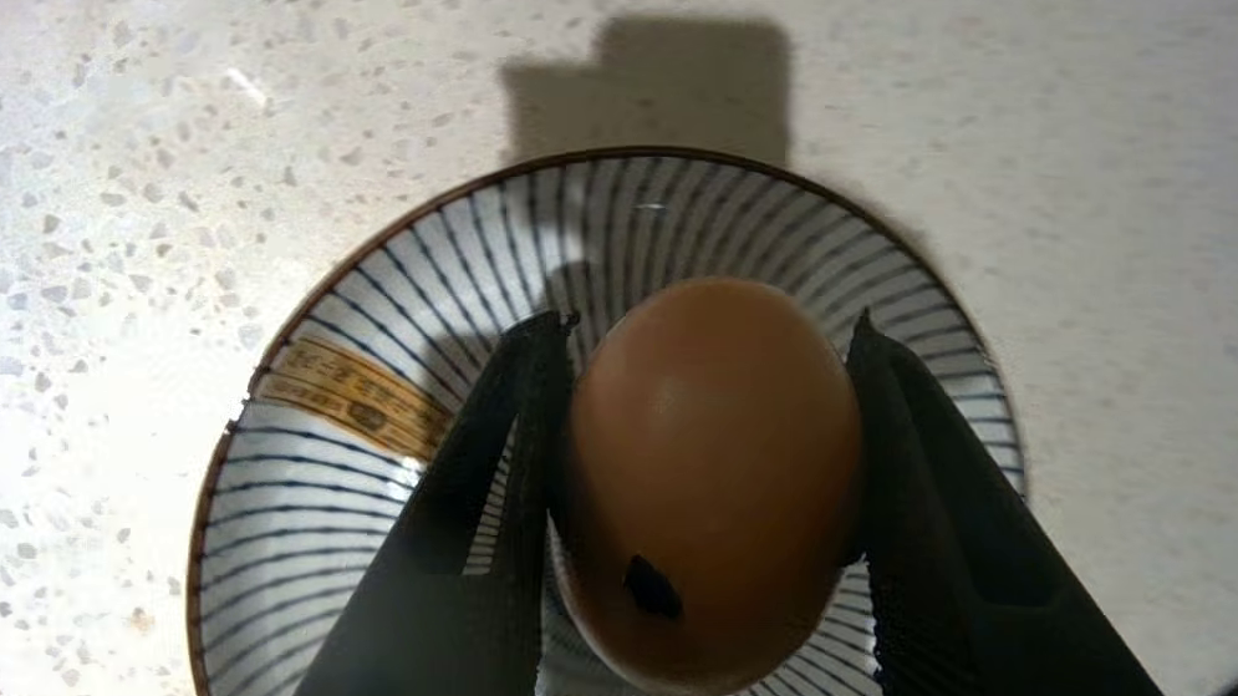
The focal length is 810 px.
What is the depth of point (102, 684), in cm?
17.6
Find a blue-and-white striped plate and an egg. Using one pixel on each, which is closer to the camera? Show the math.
Blue-and-white striped plate: pixel (595, 225), depth ≈ 16.2 cm
Egg: pixel (706, 514), depth ≈ 9.4 cm
Depths: 9.4 < 16.2
Answer: egg
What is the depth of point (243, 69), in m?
0.16
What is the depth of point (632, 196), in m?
0.16
